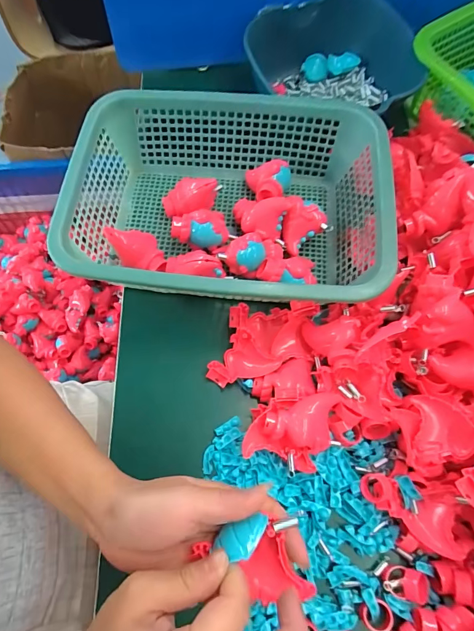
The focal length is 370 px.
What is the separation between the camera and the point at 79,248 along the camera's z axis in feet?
1.320

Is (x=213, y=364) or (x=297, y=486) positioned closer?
(x=297, y=486)

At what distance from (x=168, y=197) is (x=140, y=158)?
88 mm

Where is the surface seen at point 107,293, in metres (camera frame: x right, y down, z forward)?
(-0.335, -0.055, 0.932)

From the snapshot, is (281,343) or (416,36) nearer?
(281,343)

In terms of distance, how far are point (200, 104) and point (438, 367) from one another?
399 millimetres

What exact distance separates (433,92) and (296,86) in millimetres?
188

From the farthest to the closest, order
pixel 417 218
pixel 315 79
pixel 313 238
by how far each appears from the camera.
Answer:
pixel 315 79
pixel 313 238
pixel 417 218

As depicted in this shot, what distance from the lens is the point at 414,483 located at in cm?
35.4

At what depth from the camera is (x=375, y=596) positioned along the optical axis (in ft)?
1.064

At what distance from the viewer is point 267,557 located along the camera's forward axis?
0.245 m

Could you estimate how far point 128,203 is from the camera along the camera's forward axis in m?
0.506

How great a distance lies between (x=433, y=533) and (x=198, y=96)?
0.524 m

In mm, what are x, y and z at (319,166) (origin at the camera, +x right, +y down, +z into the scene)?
(107, -196, 519)

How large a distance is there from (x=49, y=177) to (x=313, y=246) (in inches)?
29.20

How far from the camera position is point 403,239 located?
1.518ft

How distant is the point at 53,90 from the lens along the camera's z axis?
3.462ft

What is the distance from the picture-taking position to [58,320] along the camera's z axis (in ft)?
2.882

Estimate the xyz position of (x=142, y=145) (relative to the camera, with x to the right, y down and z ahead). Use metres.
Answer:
(-0.128, -0.224, 0.500)

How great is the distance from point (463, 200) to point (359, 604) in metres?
0.411

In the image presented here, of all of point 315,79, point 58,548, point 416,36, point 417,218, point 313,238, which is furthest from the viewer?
point 315,79

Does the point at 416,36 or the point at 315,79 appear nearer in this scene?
the point at 416,36

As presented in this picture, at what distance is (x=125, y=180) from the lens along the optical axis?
507 millimetres
